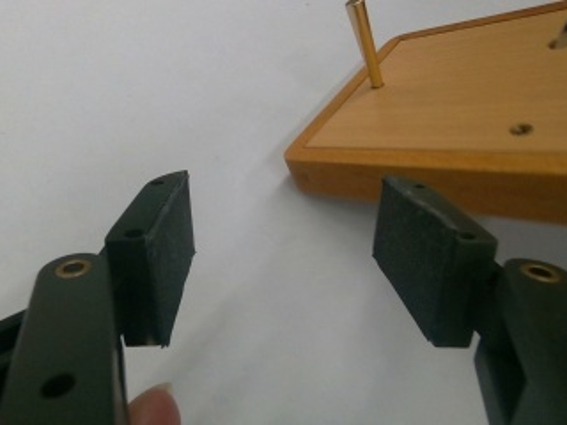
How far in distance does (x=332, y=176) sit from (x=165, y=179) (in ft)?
0.275

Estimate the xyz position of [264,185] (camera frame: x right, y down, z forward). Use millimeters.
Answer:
(-9, -13, 183)

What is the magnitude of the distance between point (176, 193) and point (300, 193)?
0.098m

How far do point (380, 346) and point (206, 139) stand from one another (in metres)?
0.125

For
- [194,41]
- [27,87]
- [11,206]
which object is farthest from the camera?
[194,41]

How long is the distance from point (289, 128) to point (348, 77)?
5.6cm

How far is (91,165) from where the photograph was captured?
17.7cm

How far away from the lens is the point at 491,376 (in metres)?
0.070

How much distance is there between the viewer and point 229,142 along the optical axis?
194 millimetres

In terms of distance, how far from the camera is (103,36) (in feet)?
0.744

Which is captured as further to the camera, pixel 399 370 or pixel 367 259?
pixel 367 259

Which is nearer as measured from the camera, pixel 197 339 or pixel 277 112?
pixel 197 339

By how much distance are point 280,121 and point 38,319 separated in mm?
167

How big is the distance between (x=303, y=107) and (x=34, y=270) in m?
0.153

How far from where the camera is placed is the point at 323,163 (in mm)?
161

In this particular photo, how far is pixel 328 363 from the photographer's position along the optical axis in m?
0.143

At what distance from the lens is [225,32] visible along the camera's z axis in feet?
0.787

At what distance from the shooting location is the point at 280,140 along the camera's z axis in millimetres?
199

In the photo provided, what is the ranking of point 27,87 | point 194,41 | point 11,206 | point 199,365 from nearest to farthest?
point 199,365 → point 11,206 → point 27,87 → point 194,41

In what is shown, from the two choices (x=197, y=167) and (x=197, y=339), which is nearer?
(x=197, y=339)

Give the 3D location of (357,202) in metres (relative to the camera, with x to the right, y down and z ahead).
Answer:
(0.034, -0.005, 0.183)

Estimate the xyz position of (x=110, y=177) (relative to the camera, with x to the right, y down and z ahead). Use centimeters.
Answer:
(-8.1, -1.6, 17.4)

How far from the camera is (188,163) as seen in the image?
18.4 cm
